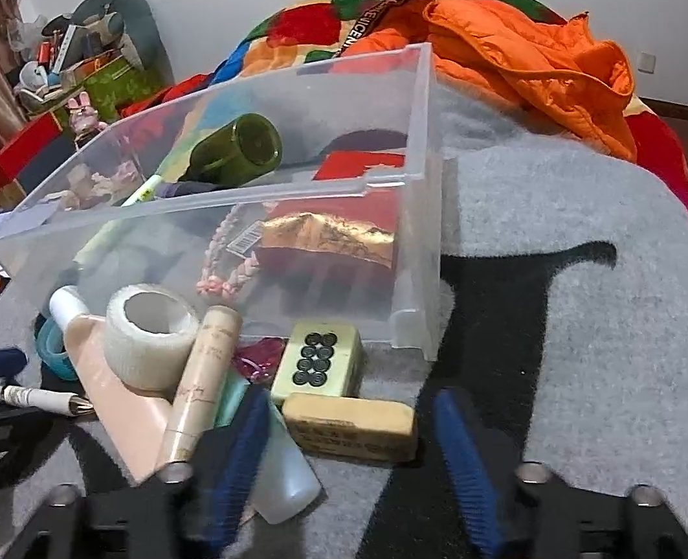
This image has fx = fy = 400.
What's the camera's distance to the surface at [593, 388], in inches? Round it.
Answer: It's roughly 5in from the lens.
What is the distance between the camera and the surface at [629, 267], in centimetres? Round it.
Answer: Estimated at 15cm.
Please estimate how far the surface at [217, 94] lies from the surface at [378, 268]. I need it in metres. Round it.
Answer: It comes to 0.20m.
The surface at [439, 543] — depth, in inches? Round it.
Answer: The depth is 4in.
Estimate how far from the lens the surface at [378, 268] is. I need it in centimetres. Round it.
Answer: Roughly 12cm from the viewpoint.
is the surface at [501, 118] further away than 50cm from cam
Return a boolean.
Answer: false
